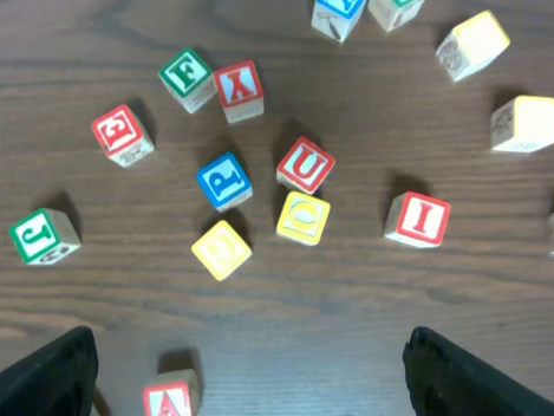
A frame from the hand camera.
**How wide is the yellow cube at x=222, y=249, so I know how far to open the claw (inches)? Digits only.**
1.2

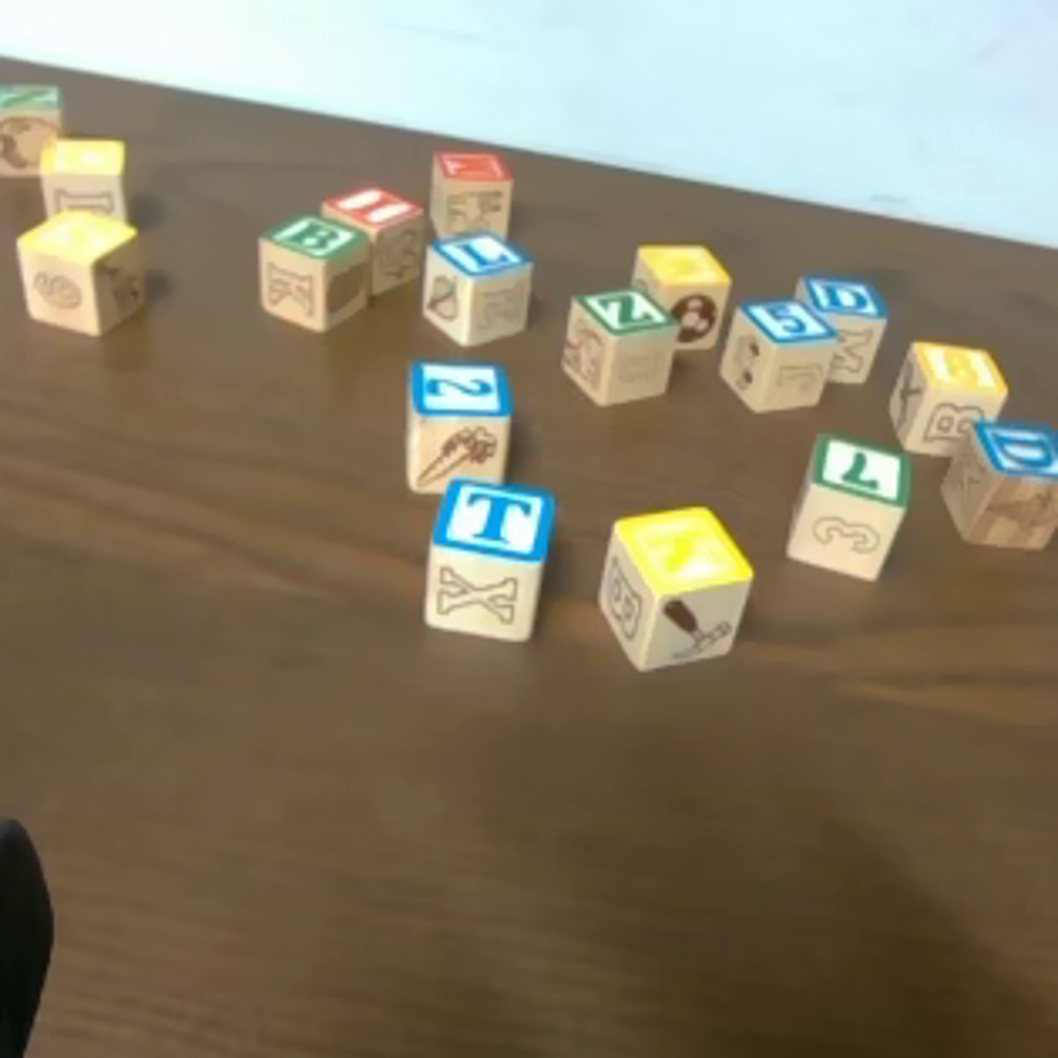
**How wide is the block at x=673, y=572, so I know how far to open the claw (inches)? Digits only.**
1.6

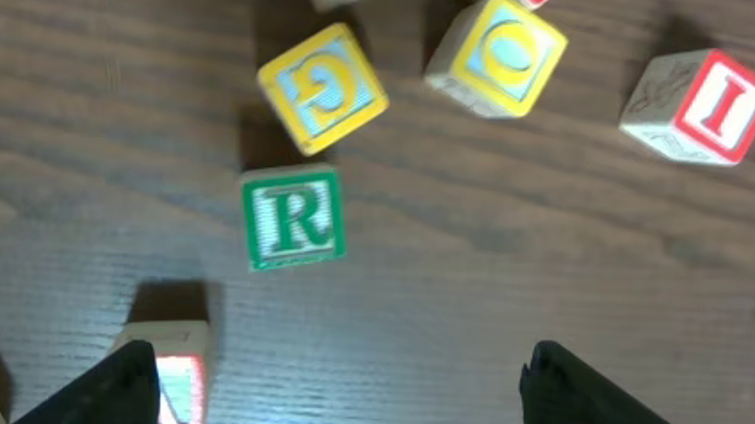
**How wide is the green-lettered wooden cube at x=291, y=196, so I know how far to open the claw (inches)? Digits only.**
1.1

